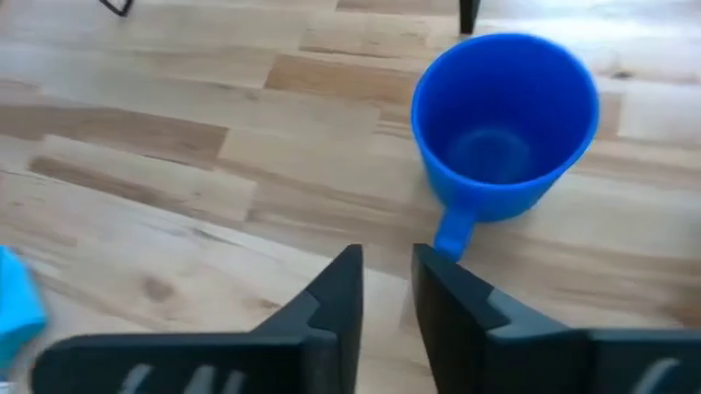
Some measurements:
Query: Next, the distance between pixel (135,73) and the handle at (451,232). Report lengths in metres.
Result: Approx. 0.387 m.
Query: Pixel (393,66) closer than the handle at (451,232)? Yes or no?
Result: No.
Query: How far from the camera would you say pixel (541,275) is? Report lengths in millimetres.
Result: Approx. 232 mm.
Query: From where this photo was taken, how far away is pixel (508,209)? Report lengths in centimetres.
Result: Approx. 20.6 cm.
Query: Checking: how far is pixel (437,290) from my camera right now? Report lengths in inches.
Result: Approx. 3.1 in.
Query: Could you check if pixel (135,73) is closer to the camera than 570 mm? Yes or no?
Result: Yes.
